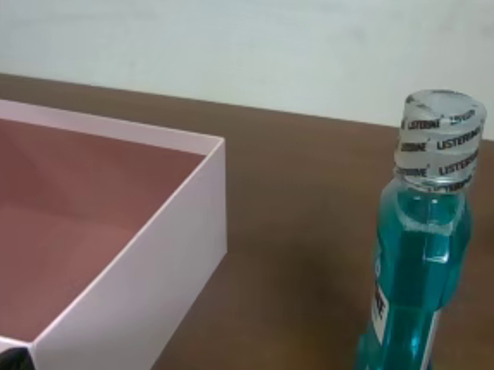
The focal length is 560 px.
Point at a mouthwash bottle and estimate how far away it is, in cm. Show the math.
Pixel: (413, 298)
Edge pixels: (374, 267), (459, 280)
Apparent span = √((459 − 374)² + (280 − 267)²) = 86 px
True span ≈ 3.4 cm
Depth = focal length × true span ÷ apparent span = 560 × 3.4 ÷ 86 = 22.1 cm
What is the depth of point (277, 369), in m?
0.320
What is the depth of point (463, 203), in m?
0.219
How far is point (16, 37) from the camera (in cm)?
67.7
